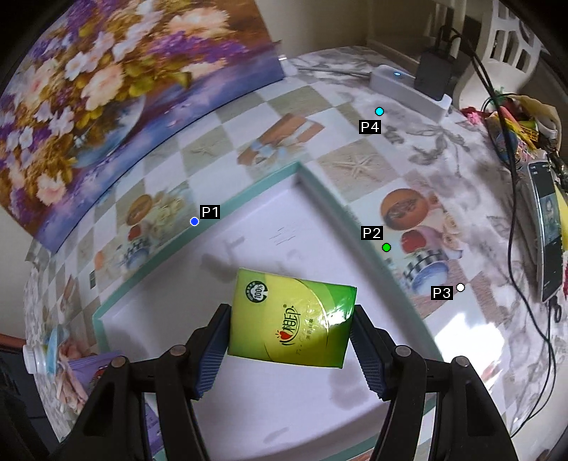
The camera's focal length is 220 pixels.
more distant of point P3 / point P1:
point P1
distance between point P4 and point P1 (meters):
0.26
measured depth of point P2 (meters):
0.17
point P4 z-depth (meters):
0.22
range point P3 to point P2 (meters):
0.09
